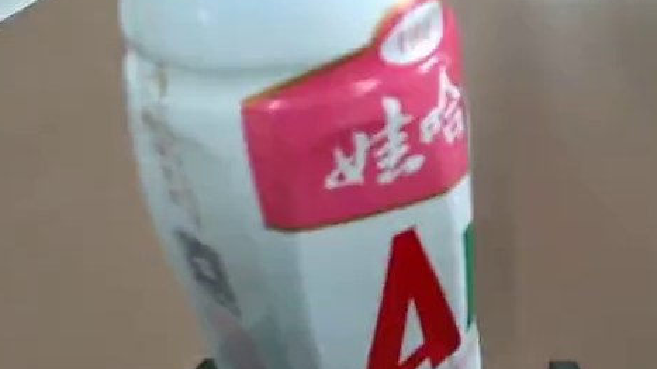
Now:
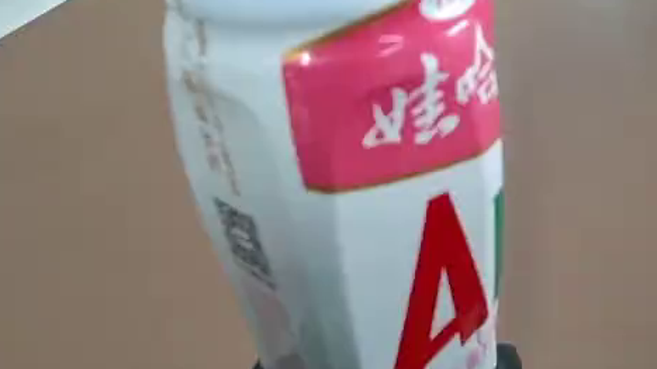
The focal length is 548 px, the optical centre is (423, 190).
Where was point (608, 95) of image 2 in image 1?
[567, 103]
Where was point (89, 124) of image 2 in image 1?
[43, 138]
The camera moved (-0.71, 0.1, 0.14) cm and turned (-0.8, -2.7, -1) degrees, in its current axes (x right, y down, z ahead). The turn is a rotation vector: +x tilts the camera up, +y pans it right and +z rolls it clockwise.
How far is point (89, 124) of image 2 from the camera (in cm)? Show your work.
In image 1: (43, 138)
Lens distortion: small
Without the rotation = (43, 138) rotated by (0.8, 2.7, 1) degrees = (81, 126)
Parallax in x = 81 - 89 = -8 px, too small to triangulate
Estimated depth ≈ 35.4 cm
